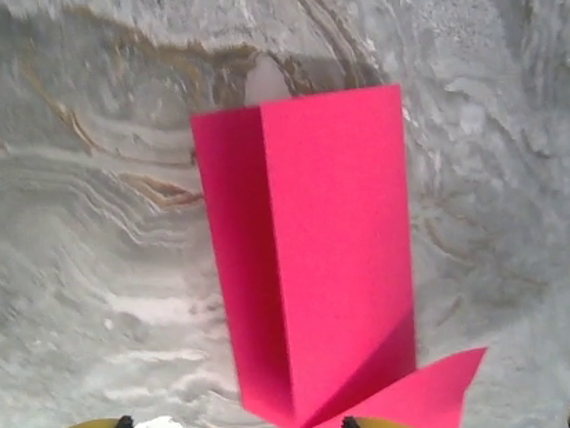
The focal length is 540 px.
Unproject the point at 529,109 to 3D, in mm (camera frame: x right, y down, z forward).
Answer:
(134, -57, 316)

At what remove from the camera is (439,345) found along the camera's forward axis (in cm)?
25.8

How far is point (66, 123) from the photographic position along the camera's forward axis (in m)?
0.130

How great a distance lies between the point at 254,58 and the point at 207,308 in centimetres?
8.0

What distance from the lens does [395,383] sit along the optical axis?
185 mm

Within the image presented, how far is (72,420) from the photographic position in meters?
0.133

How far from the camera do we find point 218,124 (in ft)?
0.500

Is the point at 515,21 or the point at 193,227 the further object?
the point at 515,21

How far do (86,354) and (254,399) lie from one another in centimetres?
5.9

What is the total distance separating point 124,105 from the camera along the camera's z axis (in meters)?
0.142

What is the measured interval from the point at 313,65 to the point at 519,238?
18.2 centimetres

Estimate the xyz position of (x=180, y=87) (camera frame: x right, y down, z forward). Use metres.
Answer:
(-0.030, -0.036, 0.154)

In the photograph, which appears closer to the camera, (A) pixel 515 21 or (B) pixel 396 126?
(B) pixel 396 126

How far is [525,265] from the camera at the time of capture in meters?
0.321

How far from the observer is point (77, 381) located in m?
0.133

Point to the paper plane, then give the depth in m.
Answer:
(313,257), 0.162 m

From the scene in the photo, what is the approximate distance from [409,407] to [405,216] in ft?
0.227

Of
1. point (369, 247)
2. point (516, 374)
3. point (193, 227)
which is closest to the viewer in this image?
point (193, 227)
